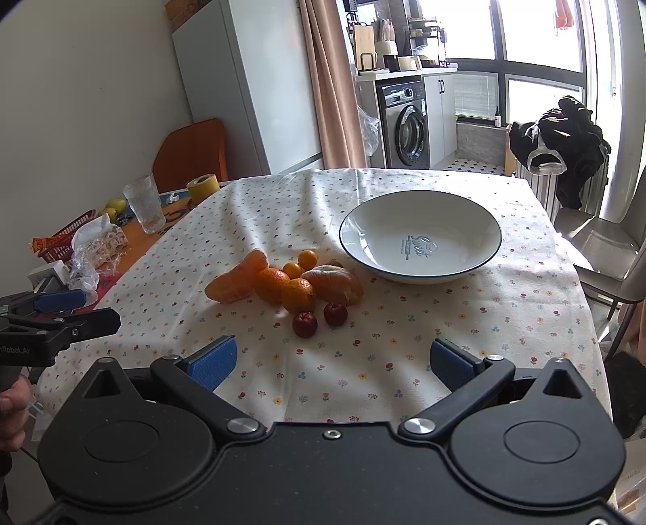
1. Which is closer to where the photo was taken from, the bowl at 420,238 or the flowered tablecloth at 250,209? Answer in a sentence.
Between the flowered tablecloth at 250,209 and the bowl at 420,238, the nearer to the camera turns out to be the bowl.
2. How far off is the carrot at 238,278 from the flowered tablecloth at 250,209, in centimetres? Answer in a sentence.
Between the flowered tablecloth at 250,209 and the carrot at 238,278, the distance is 27.2 centimetres.
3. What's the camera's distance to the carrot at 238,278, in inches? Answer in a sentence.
The range from the camera to the carrot at 238,278 is 13.8 inches.
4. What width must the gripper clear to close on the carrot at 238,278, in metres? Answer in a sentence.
The estimated width of the carrot at 238,278 is 0.040 metres.
